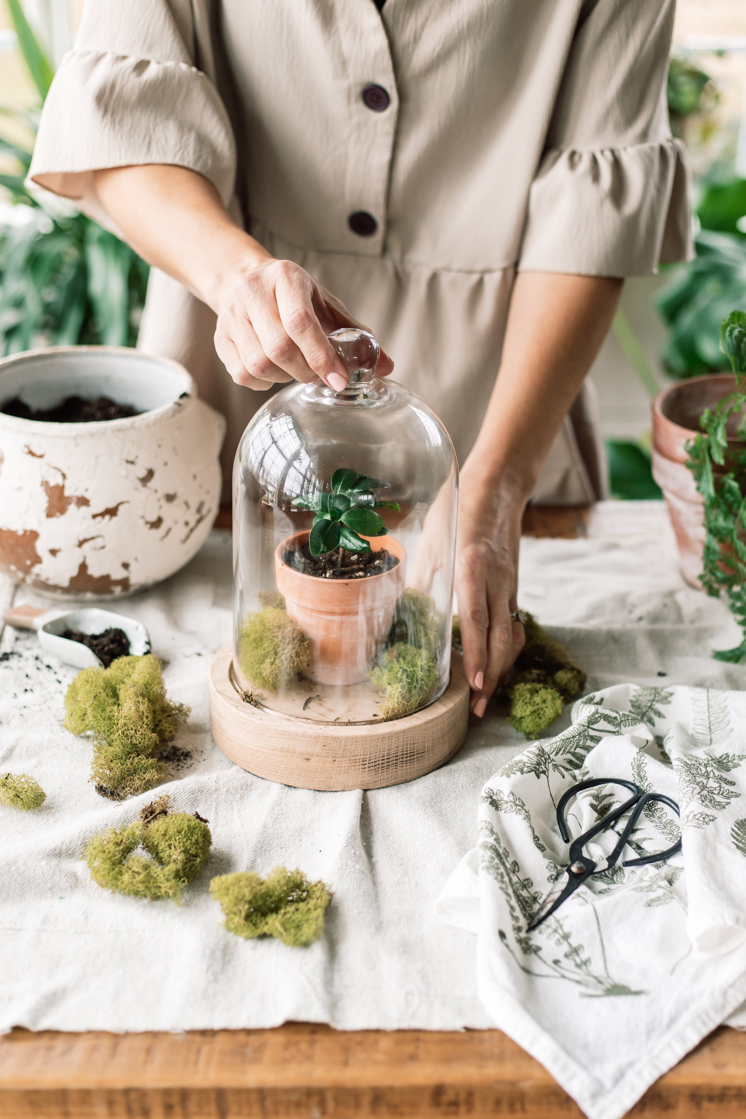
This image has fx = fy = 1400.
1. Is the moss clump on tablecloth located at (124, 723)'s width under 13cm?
yep
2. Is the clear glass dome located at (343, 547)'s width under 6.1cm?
nope
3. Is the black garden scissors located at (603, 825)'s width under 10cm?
yep
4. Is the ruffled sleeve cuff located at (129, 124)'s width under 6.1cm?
nope
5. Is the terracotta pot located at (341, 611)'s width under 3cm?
nope
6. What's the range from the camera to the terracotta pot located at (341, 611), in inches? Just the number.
36.5
